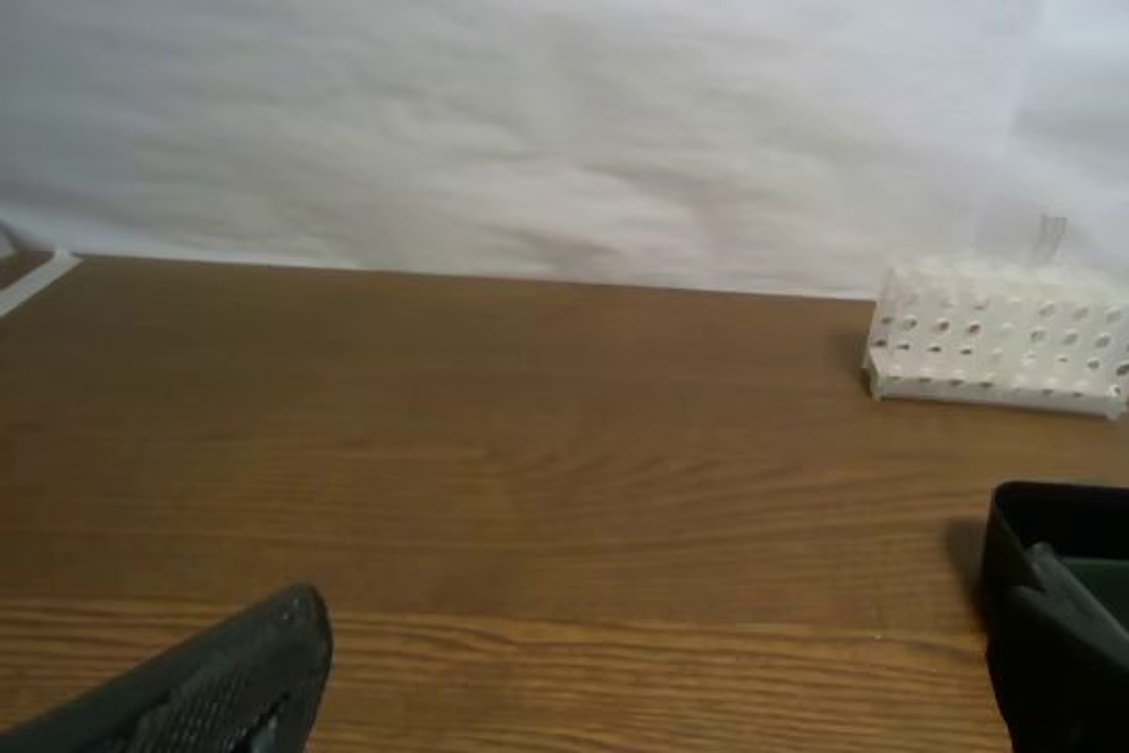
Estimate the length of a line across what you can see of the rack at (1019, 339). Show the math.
Real size ≈ 9.8 cm
Opposite edges: (1010, 405), (1021, 265)
Size in pixels = √((1021 − 1010)² + (405 − 265)²) = 140 px
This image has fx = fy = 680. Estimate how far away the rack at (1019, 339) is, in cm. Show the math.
Depth = focal length × real size ÷ size in pixels = 680 × 9.8 ÷ 140 = 47.6 cm
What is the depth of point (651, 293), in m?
0.616
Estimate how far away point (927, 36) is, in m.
0.524
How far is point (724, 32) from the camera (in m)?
0.525
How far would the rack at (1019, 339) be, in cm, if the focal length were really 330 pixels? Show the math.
Depth = focal length × real size ÷ size in pixels = 330 × 9.8 ÷ 140 = 23.1 cm
